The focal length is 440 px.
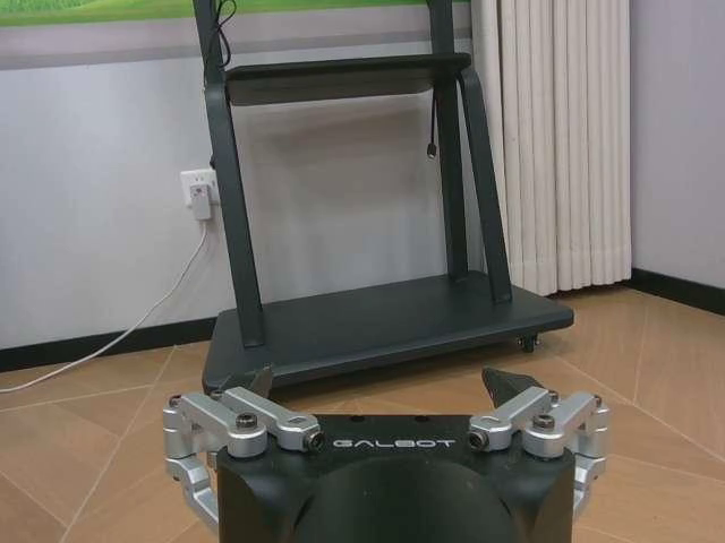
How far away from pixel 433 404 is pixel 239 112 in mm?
799

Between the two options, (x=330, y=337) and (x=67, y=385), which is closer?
(x=330, y=337)

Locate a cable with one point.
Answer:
(170, 295)

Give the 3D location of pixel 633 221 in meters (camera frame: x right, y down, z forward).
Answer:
(0.727, -0.143, 1.156)

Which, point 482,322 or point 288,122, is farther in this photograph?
point 288,122

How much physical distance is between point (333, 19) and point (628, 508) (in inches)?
43.47

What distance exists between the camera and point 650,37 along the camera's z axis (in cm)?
102.2

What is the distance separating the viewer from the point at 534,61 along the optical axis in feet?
3.33

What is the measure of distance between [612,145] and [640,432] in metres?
0.76

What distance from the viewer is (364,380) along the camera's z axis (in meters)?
0.84

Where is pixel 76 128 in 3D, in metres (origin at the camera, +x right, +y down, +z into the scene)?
(-0.646, -0.339, 1.006)

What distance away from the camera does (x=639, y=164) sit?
1.11 metres

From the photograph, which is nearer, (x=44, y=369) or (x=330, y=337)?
(x=330, y=337)

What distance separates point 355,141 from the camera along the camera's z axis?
112.3cm

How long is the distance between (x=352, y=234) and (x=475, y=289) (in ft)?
1.14

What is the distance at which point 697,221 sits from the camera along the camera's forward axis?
0.99 meters

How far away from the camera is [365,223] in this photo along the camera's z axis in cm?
117.1

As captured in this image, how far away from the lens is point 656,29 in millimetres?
1007
